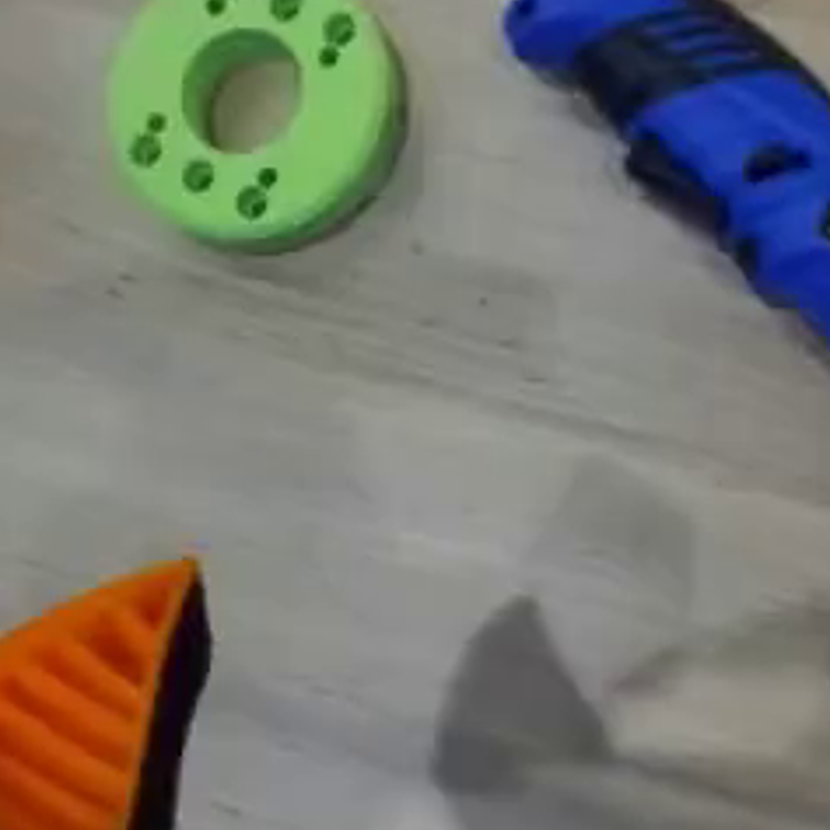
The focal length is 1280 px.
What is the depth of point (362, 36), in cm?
37.9
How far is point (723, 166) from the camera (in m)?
0.343
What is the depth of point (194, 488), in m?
0.399
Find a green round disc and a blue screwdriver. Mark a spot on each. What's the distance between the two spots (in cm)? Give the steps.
Green round disc: pixel (246, 8), depth ~ 38.5 cm
Blue screwdriver: pixel (758, 159), depth ~ 34.0 cm
Difference in the image plane ~ 15.6 cm
Depth difference = 38.5 - 34.0 = 4.5 cm
Total distance = sqrt(difference in the image plane**2 + depth difference**2) = sqrt(15.6**2 + 4.5**2) = 16.2 cm
